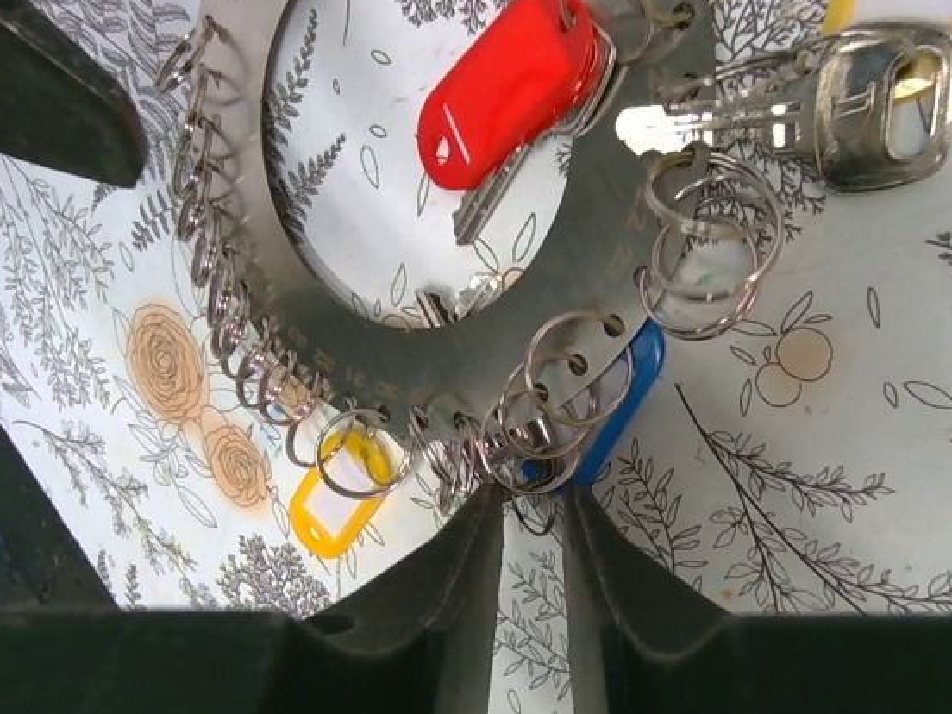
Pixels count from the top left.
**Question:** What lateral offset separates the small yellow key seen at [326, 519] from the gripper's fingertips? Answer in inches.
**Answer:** Left 2.4 in.

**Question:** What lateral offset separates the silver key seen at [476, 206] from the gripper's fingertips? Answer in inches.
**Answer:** Left 0.5 in.

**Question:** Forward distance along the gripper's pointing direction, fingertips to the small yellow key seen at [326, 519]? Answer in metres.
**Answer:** 0.021 m.

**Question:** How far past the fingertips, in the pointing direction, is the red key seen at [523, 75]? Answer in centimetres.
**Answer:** 5.1 cm.

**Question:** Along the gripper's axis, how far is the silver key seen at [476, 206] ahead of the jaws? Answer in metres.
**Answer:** 0.048 m.

